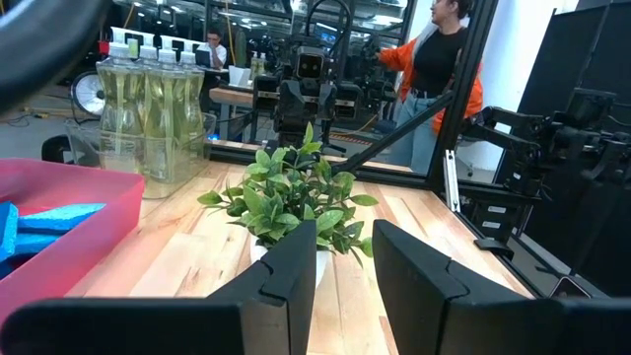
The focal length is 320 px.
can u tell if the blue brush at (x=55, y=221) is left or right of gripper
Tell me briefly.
From the hand's current position, the blue brush at (x=55, y=221) is to the left.
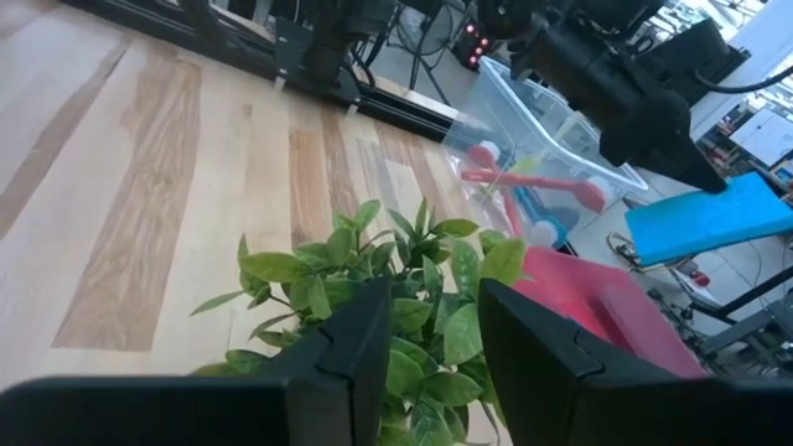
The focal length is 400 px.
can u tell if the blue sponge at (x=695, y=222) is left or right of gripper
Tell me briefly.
From the hand's current position, the blue sponge at (x=695, y=222) is to the right.
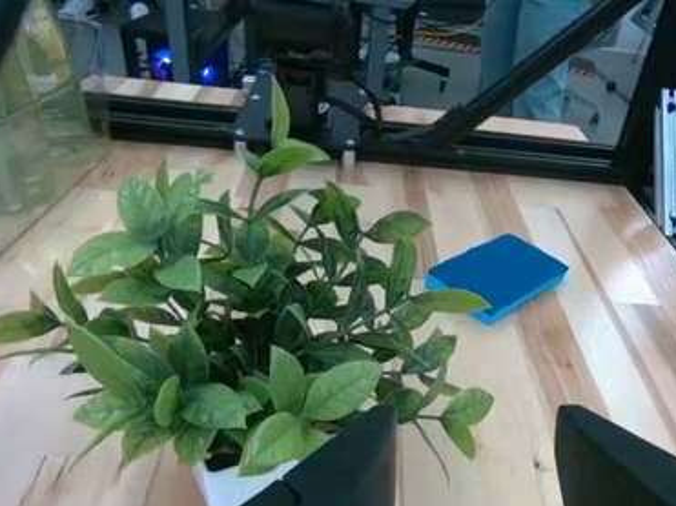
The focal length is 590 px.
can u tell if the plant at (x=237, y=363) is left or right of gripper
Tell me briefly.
From the hand's current position, the plant at (x=237, y=363) is to the left.
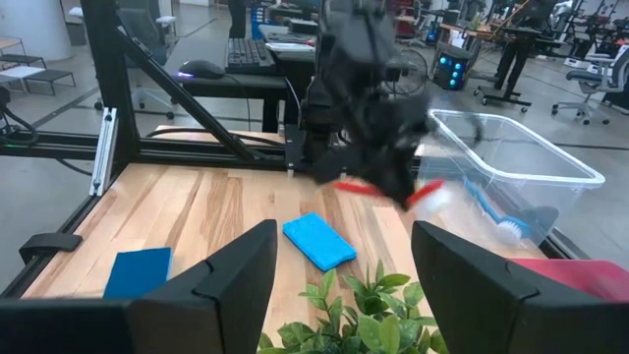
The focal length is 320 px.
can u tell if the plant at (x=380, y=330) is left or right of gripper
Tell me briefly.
From the hand's current position, the plant at (x=380, y=330) is to the right.
